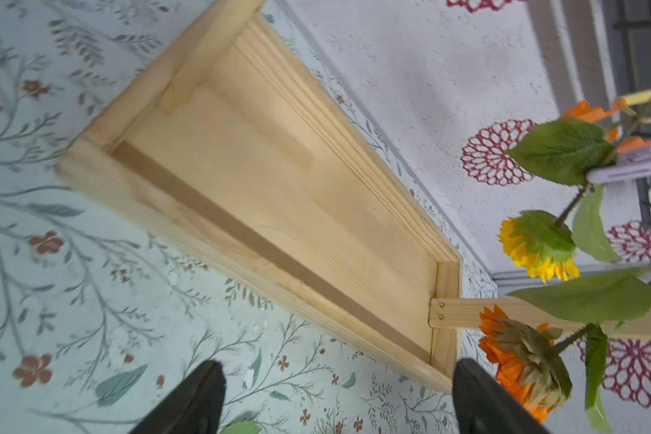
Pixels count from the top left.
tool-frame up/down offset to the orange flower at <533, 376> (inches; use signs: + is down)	+5.0
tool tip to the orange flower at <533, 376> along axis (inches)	3.5
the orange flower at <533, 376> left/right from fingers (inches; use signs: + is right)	+5.9
